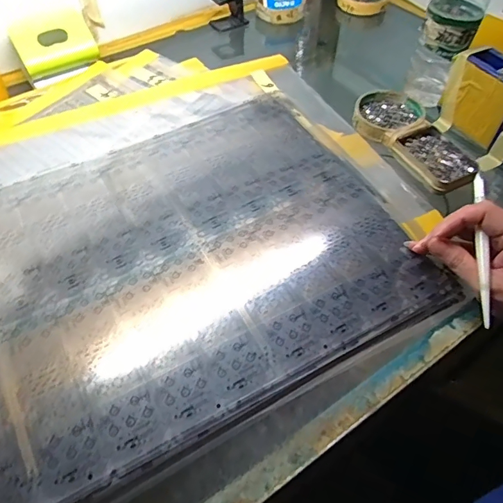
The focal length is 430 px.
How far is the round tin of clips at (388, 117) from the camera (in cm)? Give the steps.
Edges: (352, 117), (425, 117)
Real span across the line of sight ≈ 9.0 cm
Apparent span = 425 - 352 = 73 px
Distance = focal length × real span / apparent span = 430 × 9.0 / 73 = 53.0 cm
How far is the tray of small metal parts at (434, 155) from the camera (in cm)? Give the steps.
Edges: (405, 134), (465, 185)
Real span across the line of sight ≈ 8.8 cm
Apparent span = √((465 - 405)² + (185 - 134)²) = 79 px
Distance = focal length × real span / apparent span = 430 × 8.8 / 79 = 47.9 cm
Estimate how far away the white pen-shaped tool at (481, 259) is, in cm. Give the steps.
Edges: (477, 172), (487, 329)
Real span across the line of sight ≈ 13.1 cm
Apparent span = √((487 - 477)² + (329 - 172)²) = 157 px
Distance = focal length × real span / apparent span = 430 × 13.1 / 157 = 35.9 cm
